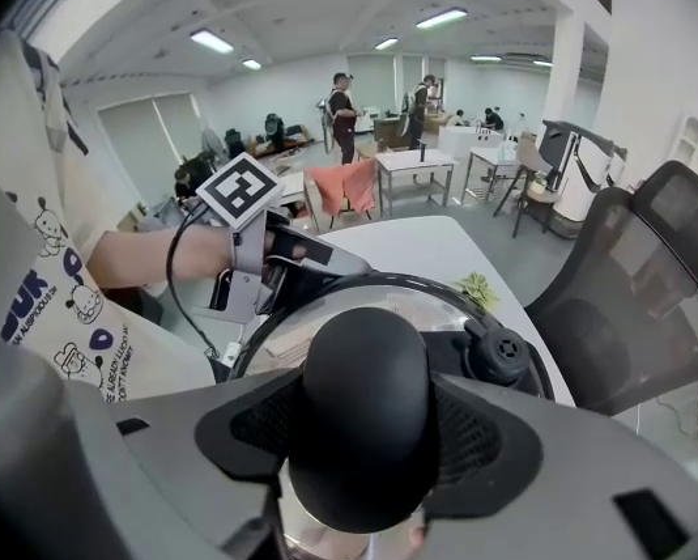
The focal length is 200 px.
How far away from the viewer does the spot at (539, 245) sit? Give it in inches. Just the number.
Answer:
53.2
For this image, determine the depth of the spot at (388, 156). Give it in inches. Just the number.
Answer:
68.9
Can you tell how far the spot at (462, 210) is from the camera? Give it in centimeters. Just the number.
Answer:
184.4
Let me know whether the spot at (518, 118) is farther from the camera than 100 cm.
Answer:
yes
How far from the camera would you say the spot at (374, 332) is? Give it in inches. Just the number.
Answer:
4.0
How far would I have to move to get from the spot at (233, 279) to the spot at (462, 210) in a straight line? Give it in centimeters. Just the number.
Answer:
225.5
